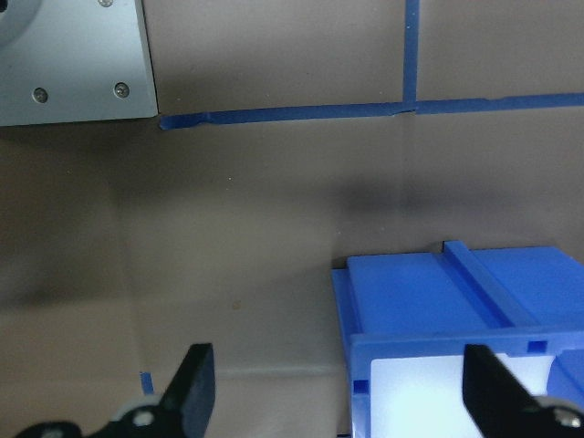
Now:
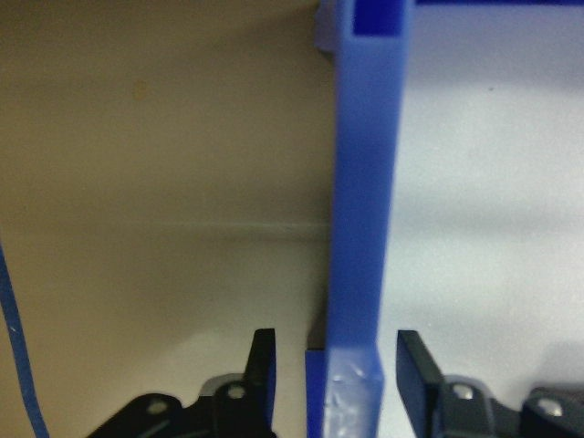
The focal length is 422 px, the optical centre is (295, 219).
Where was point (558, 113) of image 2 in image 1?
hidden
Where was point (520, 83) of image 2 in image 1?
hidden
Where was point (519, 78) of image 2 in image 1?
hidden
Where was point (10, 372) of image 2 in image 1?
out of view
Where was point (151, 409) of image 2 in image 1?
on the gripper
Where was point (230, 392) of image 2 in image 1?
on the gripper
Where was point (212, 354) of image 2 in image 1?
out of view
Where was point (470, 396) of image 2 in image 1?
on the gripper
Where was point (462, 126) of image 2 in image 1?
hidden
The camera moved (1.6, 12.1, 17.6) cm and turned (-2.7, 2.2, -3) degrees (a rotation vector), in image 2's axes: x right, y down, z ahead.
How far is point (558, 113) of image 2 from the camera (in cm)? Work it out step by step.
Match in image 1: hidden, so can't triangulate
Depth ~ 20.6 cm
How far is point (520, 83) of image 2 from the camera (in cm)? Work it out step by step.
Match in image 1: hidden, so can't triangulate
Depth ~ 20.2 cm
